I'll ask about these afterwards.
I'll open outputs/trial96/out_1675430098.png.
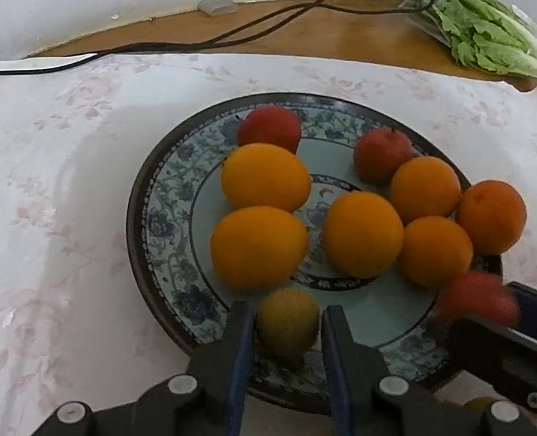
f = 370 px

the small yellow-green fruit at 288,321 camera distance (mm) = 114
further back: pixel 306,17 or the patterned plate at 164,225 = pixel 306,17
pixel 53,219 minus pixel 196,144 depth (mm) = -25
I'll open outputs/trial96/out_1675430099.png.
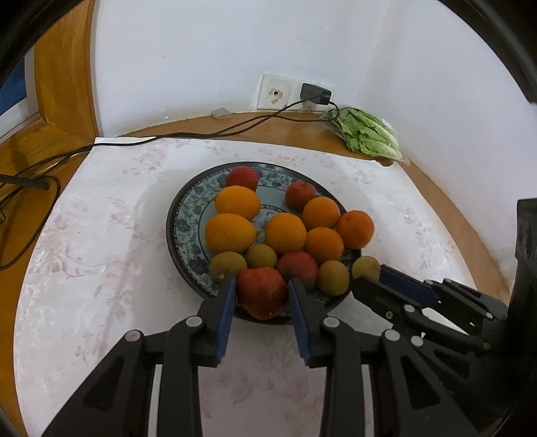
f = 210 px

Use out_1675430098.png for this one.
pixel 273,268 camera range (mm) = 131
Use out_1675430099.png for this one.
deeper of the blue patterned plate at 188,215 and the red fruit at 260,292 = blue patterned plate
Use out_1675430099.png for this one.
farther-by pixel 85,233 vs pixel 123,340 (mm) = 85
